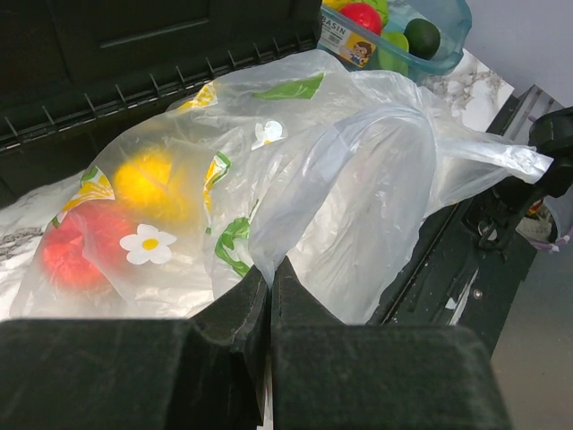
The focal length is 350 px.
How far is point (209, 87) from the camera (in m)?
0.289
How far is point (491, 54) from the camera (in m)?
0.689
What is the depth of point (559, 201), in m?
0.562
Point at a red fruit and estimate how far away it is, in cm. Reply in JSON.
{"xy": [76, 251], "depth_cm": 27.0}
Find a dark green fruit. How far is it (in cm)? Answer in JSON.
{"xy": [421, 36], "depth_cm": 57.1}
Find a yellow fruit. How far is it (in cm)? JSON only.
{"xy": [143, 184], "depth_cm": 29.5}
